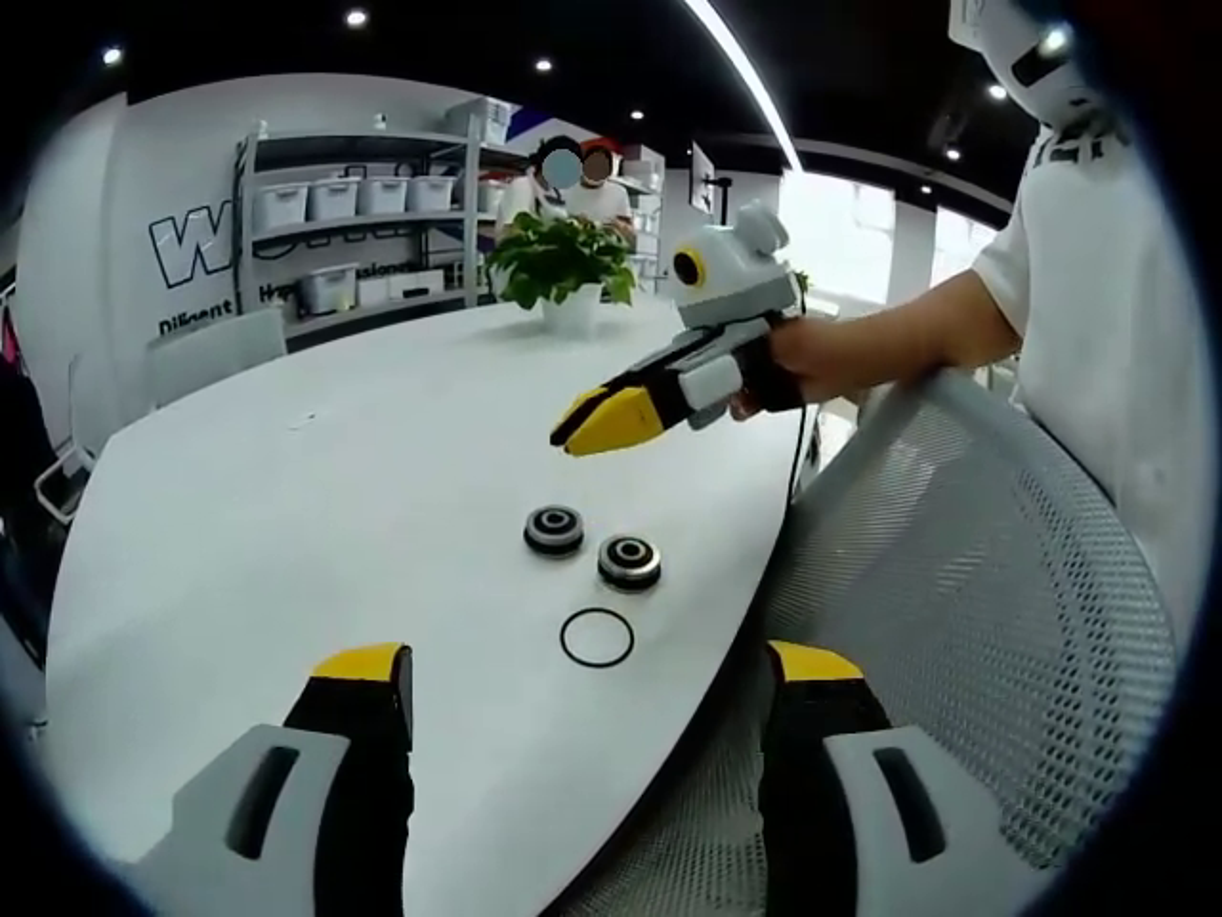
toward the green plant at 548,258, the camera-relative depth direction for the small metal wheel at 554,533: farther
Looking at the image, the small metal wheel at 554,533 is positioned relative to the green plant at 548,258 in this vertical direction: down.
